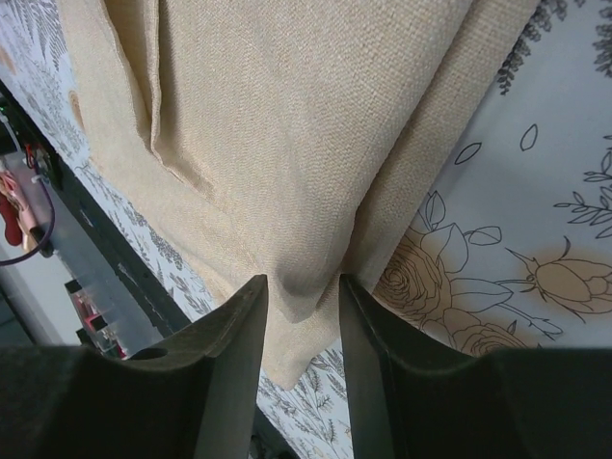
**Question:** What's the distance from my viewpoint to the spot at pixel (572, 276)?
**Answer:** 9.4 cm

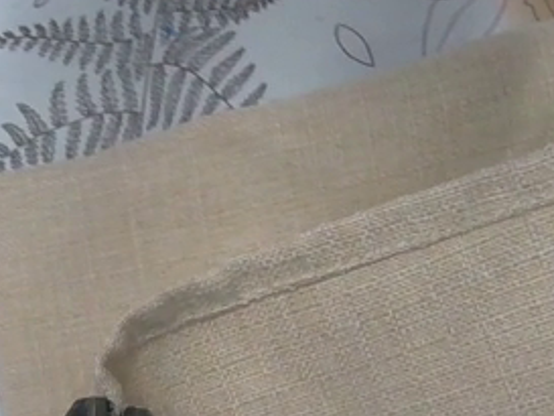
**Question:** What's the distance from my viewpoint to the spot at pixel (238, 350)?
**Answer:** 16.5 cm

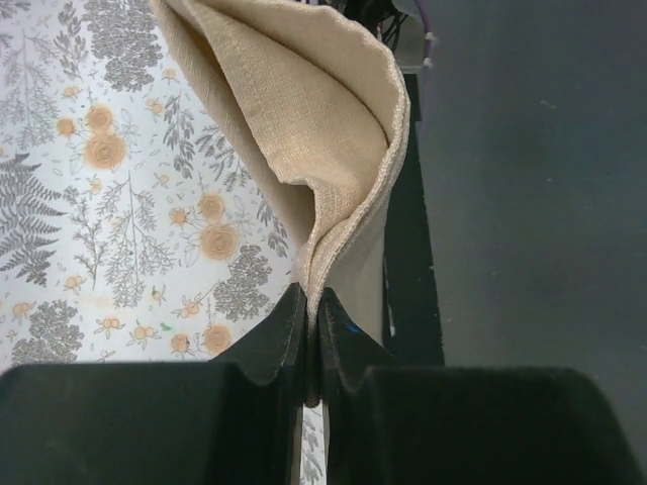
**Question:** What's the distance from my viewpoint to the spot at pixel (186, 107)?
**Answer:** 47.0 cm

